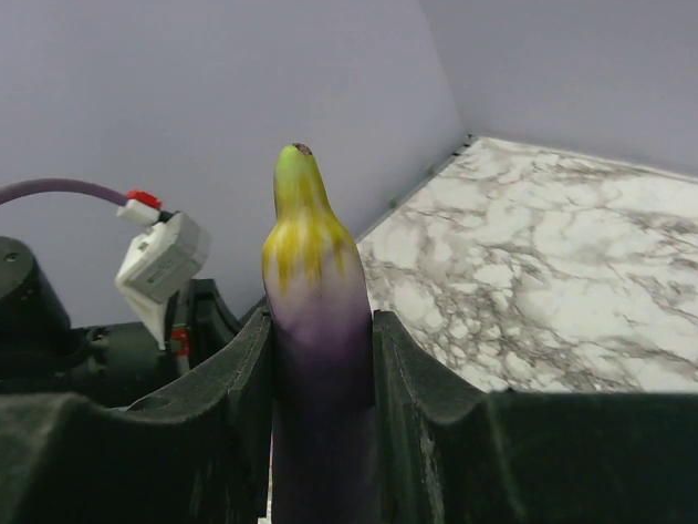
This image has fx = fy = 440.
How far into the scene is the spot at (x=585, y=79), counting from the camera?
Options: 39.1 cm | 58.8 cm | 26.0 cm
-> 58.8 cm
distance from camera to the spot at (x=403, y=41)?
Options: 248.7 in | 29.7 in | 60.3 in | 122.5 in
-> 29.7 in
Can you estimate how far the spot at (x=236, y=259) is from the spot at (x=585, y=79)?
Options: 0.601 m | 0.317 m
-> 0.601 m
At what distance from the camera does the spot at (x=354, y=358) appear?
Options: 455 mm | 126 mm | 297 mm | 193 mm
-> 126 mm
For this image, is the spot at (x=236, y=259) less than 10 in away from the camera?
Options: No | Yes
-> No
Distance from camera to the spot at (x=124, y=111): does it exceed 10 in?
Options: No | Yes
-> Yes
